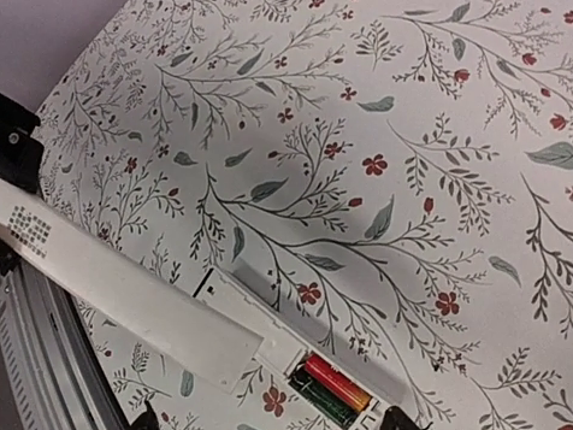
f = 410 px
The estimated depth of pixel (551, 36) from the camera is 24.0 cm.
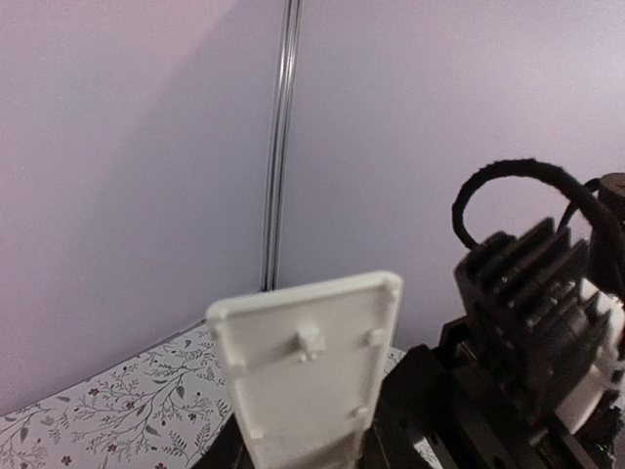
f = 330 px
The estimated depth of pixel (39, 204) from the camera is 36.5 cm.
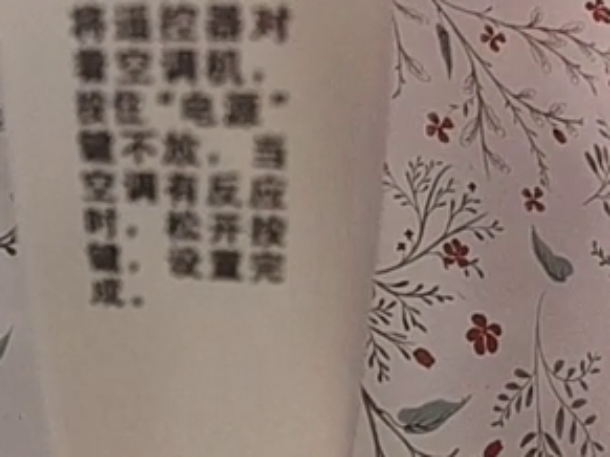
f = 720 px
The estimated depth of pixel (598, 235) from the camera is 32.0 cm.
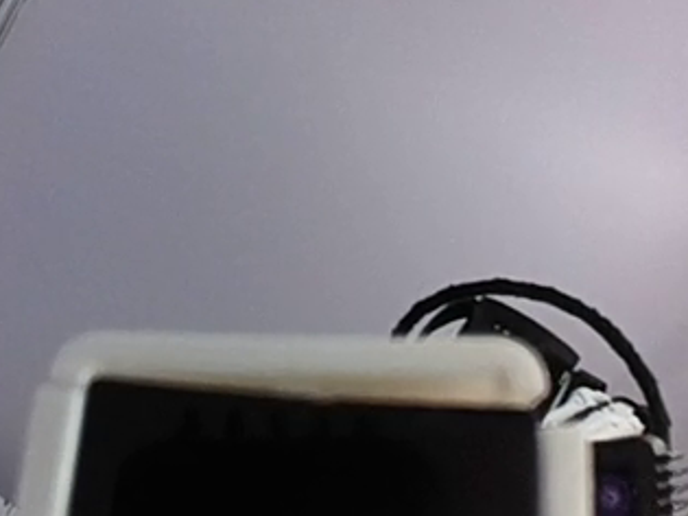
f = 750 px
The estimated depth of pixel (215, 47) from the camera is 81.7 cm.
